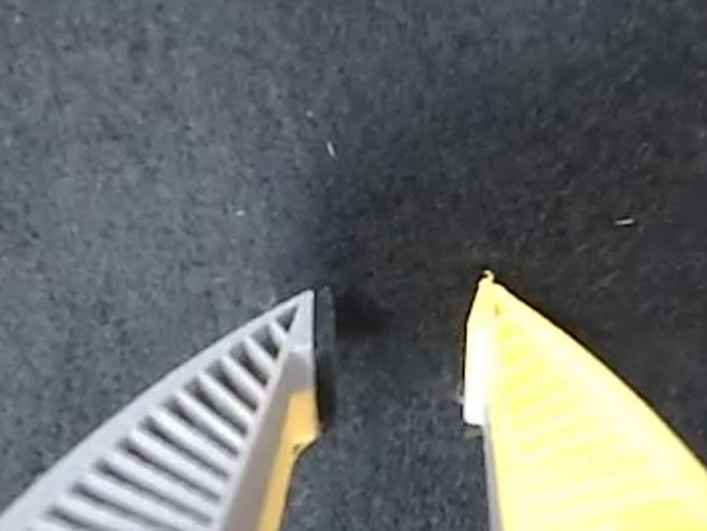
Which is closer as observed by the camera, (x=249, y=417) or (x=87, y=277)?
(x=249, y=417)

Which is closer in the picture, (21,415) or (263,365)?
(263,365)

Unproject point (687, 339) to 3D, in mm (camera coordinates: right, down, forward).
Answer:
(44, 10, 121)

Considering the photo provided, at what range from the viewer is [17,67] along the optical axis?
0.392ft

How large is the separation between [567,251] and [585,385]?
2.4 cm

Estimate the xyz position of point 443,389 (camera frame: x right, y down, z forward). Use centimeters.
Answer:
(1.2, 1.7, 12.8)

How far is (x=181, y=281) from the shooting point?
127 mm

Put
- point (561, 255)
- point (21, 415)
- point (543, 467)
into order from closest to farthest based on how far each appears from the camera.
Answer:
point (543, 467) → point (561, 255) → point (21, 415)

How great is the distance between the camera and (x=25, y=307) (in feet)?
0.44

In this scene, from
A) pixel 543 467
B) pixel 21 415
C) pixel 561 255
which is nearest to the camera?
pixel 543 467

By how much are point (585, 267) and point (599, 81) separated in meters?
0.03

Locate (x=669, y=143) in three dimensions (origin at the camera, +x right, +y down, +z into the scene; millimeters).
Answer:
(39, -15, 112)

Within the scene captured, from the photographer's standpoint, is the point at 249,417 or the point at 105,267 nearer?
the point at 249,417

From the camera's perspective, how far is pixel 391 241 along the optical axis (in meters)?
0.12

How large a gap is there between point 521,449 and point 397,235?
36mm

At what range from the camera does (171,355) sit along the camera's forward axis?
13.2 cm

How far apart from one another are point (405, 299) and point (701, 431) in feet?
0.14

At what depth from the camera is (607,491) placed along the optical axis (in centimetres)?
8.7

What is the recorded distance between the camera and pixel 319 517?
0.14 m

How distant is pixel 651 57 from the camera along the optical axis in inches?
4.27

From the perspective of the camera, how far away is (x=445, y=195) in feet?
0.39
